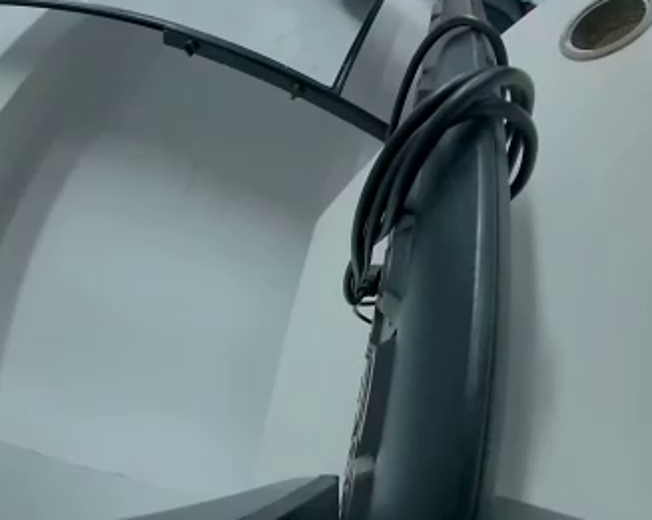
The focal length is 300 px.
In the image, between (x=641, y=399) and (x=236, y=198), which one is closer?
(x=641, y=399)

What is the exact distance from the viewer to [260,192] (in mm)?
773

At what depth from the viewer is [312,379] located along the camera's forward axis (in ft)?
1.10

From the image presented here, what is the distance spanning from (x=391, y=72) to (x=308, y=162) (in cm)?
56.2

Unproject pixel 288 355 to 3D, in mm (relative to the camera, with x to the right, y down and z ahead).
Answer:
(-63, 149, 460)

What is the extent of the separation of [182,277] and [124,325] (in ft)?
0.52

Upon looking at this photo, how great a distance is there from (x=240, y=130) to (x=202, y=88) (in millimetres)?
170

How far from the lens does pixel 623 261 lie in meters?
0.09

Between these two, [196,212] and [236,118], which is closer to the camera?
[196,212]

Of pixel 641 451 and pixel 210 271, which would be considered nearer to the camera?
pixel 641 451

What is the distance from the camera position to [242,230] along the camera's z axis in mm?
730

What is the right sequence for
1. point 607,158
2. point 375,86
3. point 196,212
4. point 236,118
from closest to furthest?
point 607,158 → point 196,212 → point 236,118 → point 375,86

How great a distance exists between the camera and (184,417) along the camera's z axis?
56.4 cm

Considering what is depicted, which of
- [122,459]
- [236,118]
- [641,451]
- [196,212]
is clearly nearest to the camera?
[641,451]

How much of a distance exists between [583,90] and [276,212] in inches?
27.18

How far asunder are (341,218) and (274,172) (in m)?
0.42

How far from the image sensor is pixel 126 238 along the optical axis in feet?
2.07

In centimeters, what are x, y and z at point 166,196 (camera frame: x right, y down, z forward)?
(-36.7, -15.6, 68.7)

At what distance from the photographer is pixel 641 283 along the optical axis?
79 mm

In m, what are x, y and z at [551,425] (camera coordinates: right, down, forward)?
(0.092, 0.065, 0.089)

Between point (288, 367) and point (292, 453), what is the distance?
0.463 ft

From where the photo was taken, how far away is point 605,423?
70mm

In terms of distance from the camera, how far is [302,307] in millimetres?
482
